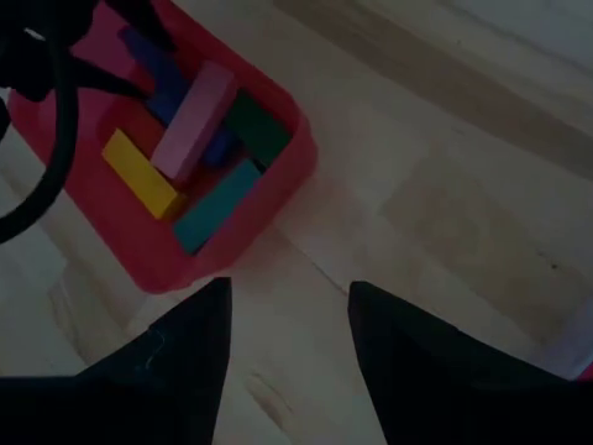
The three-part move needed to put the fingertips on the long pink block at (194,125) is 2.0 in left, 1.0 in up and 6.2 in forward.
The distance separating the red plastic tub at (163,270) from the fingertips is 6.1 in.
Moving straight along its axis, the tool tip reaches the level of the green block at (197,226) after 5.8 in.
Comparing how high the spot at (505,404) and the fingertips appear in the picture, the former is lower.
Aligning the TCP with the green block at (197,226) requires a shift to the left.
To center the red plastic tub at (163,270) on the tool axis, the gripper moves 2.7 in left and 2.3 in down.
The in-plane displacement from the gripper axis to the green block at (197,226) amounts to 2.0 in left and 1.5 in down.
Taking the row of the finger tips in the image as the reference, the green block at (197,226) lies above it.
